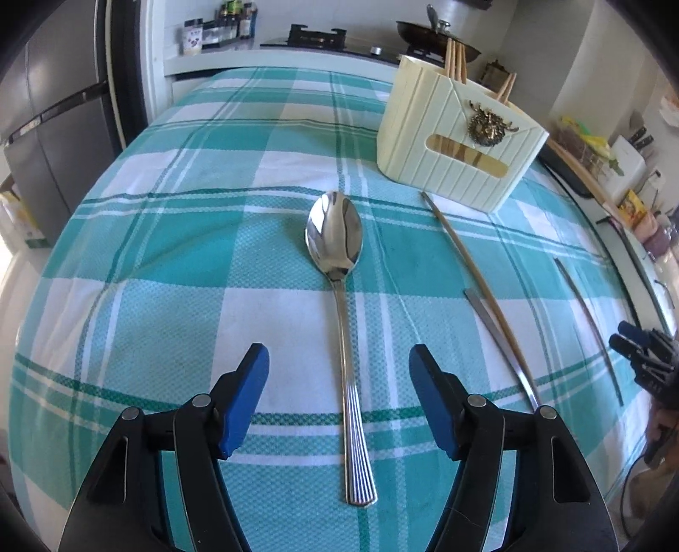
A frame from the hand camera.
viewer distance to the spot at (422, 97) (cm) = 17.7
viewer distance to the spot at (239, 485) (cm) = 9.4
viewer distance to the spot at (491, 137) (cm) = 18.4
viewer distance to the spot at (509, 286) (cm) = 20.4
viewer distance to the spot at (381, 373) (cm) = 14.3
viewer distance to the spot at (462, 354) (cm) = 15.9
